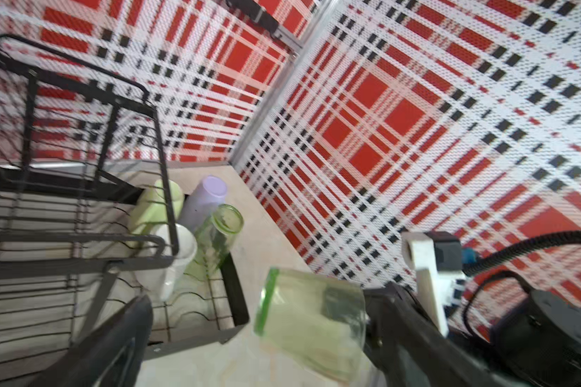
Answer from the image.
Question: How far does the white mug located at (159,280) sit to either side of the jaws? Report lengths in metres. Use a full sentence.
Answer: To line the gripper up with the white mug located at (159,280), it needs to move 0.169 m left.

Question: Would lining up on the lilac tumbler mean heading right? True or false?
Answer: False.

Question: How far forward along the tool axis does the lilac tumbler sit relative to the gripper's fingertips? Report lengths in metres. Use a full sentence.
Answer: The approach depth from the fingertips to the lilac tumbler is about 0.341 m.

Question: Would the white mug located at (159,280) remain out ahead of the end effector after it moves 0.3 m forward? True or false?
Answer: False.

